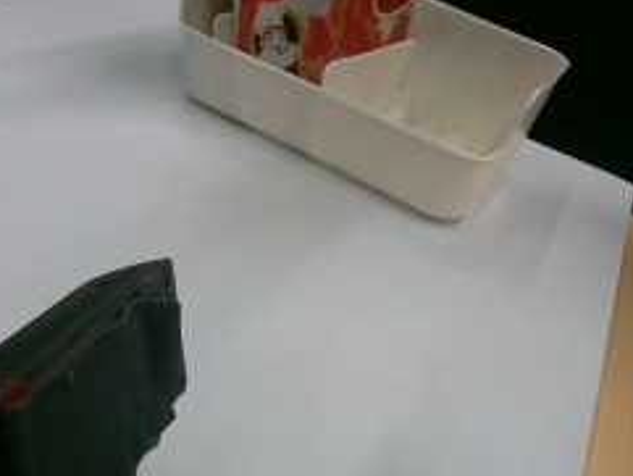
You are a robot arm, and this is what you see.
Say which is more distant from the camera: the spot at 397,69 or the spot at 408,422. The spot at 397,69.
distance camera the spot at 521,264 332mm.
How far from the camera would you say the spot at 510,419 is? 234mm.
